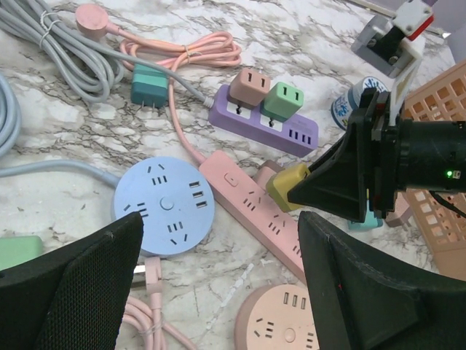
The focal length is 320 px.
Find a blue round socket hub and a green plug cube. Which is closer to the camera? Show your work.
Blue round socket hub: pixel (163, 189), depth ≈ 33.9 cm
Green plug cube: pixel (283, 102), depth ≈ 39.8 cm
Depths: 33.9 < 39.8
Answer: blue round socket hub
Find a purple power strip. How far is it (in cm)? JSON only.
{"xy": [291, 136], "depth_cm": 44.0}
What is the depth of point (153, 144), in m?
0.384
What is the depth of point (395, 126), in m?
0.235
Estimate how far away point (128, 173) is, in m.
0.329
